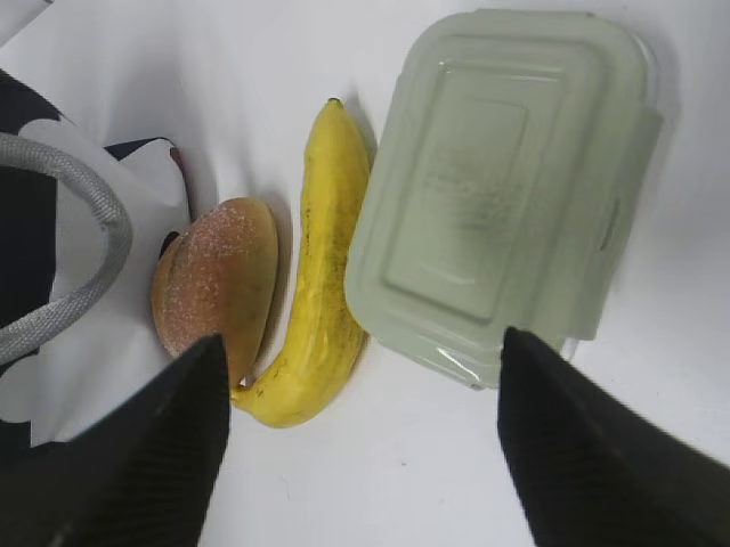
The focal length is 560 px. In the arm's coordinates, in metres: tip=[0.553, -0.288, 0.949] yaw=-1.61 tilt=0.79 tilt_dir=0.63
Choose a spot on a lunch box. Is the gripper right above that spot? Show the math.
Lunch box: pixel (501, 193)
Spot straight below the gripper: (544, 355)
Offset right in the picture: about 0.003 m
Offset up in the picture: about 0.062 m
Picture right, in the arm's axes = (cos(yaw), sin(yaw)) = (cos(-1.61), sin(-1.61)) = (-0.039, -0.999)
Picture up, in the arm's axes = (-sin(yaw), cos(yaw)) = (0.999, -0.039)
Move = offset right * picture right + offset up * picture up = 0.003 * (-0.039, -0.999) + 0.062 * (0.999, -0.039) = (0.062, -0.005) m
New position = tip + move = (0.553, -0.288) + (0.062, -0.005) = (0.615, -0.293) m
Distance to move = sqrt(0.062^2 + (-0.005)^2) = 0.062 m
Lined up (within 0.02 m)? 0.062 >= 0.02, so no
